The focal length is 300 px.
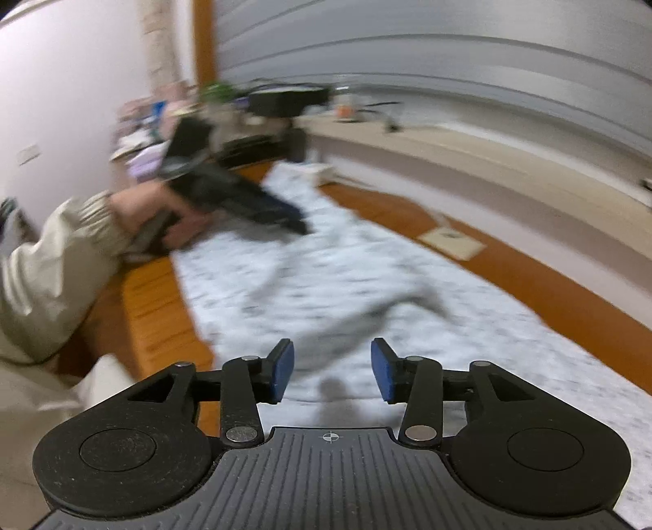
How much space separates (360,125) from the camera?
459 mm

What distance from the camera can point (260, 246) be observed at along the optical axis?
33.1 cm

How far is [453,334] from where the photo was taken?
221 millimetres

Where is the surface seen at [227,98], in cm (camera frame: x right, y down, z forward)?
(-27.5, -46.7, 67.1)

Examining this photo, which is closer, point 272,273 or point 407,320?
point 407,320

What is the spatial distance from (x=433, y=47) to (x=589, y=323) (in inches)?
17.76

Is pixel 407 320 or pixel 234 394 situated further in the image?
pixel 407 320

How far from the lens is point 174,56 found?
110.1 cm

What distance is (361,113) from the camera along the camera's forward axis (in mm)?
480

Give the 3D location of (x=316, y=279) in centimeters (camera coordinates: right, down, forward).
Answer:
(-1.5, 0.4, 28.1)

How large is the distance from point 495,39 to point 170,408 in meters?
0.508

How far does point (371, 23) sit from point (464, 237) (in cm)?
43.7

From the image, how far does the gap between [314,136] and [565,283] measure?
0.526 metres

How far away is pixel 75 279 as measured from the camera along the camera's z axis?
0.914 ft

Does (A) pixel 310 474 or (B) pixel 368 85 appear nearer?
(A) pixel 310 474

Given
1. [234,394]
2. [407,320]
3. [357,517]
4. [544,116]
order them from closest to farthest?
1. [357,517]
2. [234,394]
3. [407,320]
4. [544,116]

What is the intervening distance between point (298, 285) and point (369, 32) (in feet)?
1.656

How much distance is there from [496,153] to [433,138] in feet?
0.308

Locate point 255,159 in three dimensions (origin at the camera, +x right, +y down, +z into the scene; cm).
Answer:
(-18.3, -27.7, 67.2)

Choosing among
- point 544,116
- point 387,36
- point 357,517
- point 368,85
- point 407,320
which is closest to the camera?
point 357,517

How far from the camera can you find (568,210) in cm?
24.6

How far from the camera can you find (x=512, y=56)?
28.2 centimetres

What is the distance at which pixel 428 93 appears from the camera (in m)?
0.431
